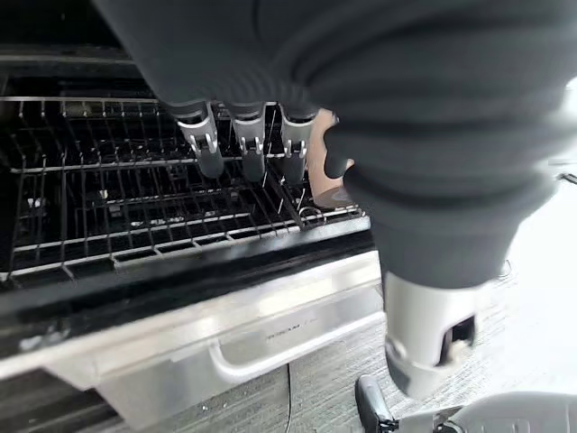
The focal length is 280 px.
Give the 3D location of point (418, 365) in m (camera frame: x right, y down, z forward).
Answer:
(0.039, 0.042, 0.089)

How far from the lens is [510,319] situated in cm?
92.0

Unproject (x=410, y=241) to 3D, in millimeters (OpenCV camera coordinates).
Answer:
(28, 2, 68)

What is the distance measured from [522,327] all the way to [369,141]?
116.3 centimetres

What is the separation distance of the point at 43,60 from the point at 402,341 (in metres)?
0.295

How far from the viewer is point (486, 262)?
6.7cm

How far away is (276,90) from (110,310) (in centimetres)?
11.7

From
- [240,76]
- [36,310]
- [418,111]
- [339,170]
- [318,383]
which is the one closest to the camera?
[418,111]

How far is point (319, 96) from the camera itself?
6.5 centimetres

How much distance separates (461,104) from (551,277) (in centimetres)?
140.5

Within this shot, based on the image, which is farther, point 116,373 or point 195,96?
point 116,373

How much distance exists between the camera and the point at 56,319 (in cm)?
12.2

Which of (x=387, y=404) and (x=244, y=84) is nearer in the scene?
(x=244, y=84)

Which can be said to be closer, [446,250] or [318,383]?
[446,250]

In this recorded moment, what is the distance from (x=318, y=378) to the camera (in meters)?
0.677

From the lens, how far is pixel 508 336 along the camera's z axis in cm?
88.6

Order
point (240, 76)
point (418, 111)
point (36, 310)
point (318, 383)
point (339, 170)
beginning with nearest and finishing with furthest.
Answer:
1. point (418, 111)
2. point (240, 76)
3. point (36, 310)
4. point (339, 170)
5. point (318, 383)

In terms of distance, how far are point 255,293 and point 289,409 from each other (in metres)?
0.587

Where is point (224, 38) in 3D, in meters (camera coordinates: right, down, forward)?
(-0.015, -0.043, 0.063)

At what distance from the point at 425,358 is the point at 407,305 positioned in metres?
0.021

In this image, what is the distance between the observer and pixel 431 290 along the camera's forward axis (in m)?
0.073

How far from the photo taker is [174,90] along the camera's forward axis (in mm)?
83

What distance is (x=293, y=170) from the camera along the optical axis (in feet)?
0.621
